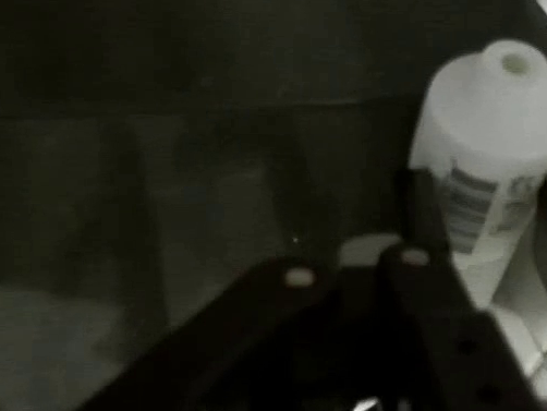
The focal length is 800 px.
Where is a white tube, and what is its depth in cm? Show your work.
Location: (491, 143)
Opposite edges: (414, 132), (537, 191)
Size in the image = √((537 − 414)² + (191 − 132)²) = 136 px
Real size ≈ 2.8 cm
Depth = focal length × real size / size in the image = 800 × 2.8 / 136 = 16.5 cm
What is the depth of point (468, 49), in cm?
18.9
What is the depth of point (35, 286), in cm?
18.1
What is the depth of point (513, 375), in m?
0.09
